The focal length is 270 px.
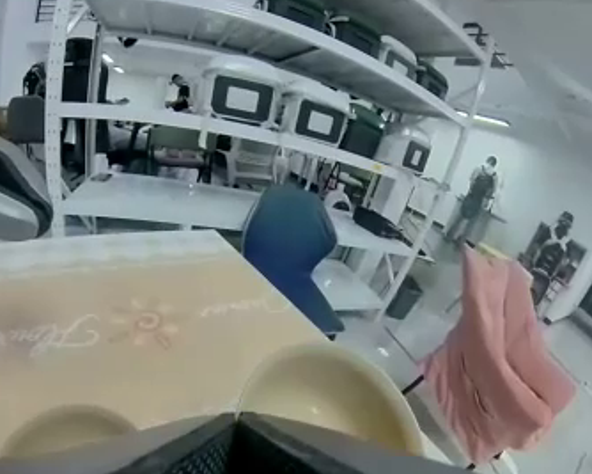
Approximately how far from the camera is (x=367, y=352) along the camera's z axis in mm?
1662

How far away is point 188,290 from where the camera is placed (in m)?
0.409

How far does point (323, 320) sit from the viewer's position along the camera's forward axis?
1046 mm

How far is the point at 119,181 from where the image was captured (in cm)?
120.4

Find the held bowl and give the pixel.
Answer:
(332, 384)

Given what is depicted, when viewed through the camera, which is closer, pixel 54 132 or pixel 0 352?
pixel 0 352

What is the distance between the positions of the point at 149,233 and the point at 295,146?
75.5cm

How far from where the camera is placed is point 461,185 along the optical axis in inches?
200.38

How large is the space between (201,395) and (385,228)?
63.91 inches

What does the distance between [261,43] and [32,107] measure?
212.0 centimetres

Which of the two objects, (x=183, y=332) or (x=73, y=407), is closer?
(x=73, y=407)

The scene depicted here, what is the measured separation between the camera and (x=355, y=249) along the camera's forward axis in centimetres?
232.4

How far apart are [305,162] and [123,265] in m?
4.601

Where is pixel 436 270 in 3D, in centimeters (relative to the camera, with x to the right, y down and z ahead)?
(197.2, 41.7, 363.6)

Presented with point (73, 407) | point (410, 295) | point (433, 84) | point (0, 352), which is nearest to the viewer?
point (73, 407)

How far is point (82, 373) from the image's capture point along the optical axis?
0.205 m

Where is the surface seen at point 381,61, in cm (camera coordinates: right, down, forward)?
(45.9, -89.3, 129.2)

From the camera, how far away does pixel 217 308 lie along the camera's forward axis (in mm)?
390

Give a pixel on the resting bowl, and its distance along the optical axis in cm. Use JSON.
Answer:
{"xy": [68, 430], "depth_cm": 12.8}
